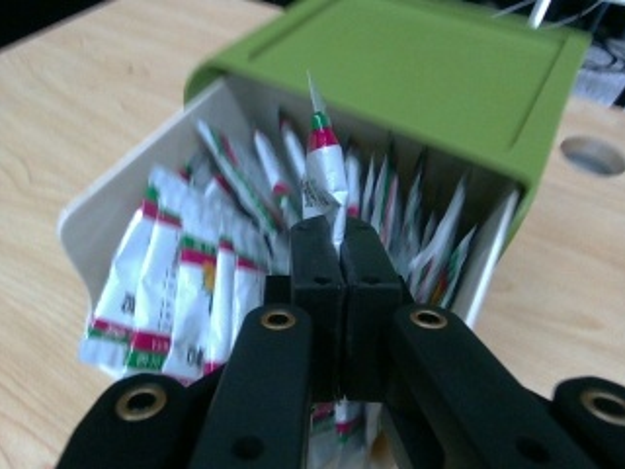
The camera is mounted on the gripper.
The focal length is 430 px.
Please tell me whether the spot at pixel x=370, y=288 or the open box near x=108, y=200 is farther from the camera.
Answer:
The open box near x=108, y=200
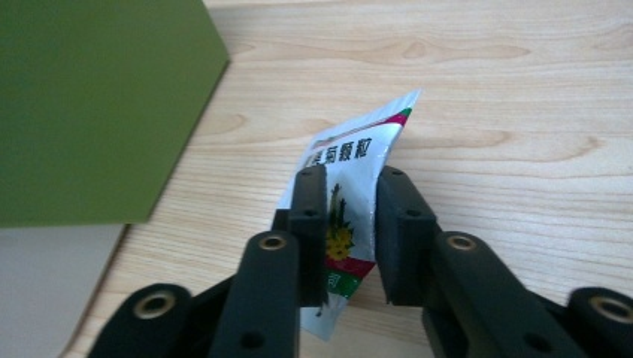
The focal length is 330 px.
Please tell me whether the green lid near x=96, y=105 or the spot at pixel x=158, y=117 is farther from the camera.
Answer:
The spot at pixel x=158, y=117
